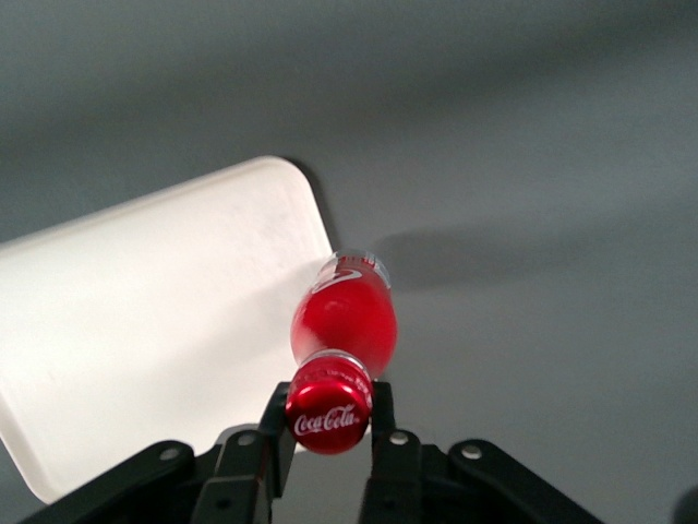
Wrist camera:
Measured from the camera, point x=25, y=346 is 0.39 m away.
Looking at the coke bottle at x=343, y=322 and the cream-white tray at x=153, y=328, the camera sits closer to the coke bottle.
The z-distance from the camera to point x=44, y=200 is 0.36 m.
The Euclidean distance from point x=160, y=216 to point x=622, y=205 measures 0.39 m.
